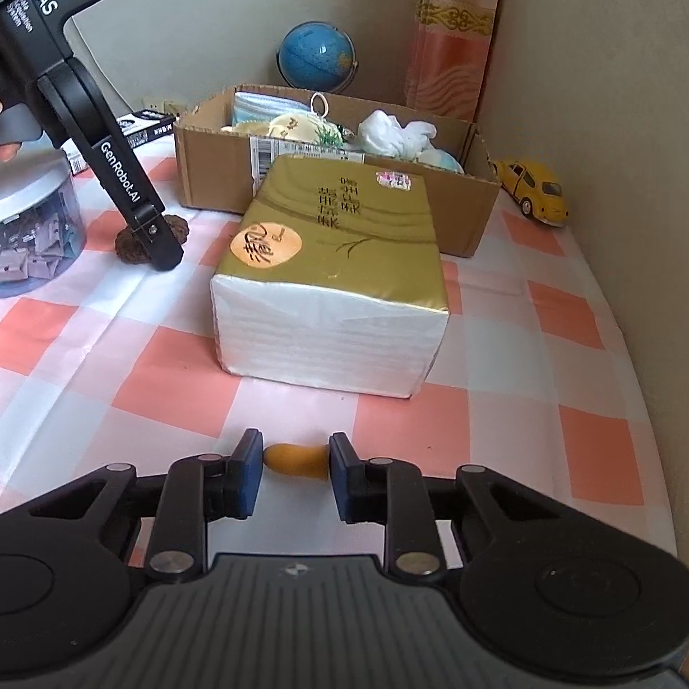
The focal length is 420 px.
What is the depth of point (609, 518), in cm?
14.9
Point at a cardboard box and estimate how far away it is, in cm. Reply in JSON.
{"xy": [215, 161], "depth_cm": 26.7}
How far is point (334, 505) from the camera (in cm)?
15.9
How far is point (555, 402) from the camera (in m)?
0.198
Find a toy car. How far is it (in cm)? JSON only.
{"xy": [533, 186], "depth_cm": 33.8}
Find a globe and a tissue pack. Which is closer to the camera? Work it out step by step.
Globe: at (315, 57), depth ~ 87.0 cm
Tissue pack: at (327, 285), depth ~ 15.8 cm
Depths: 15.8 < 87.0
Closer: tissue pack
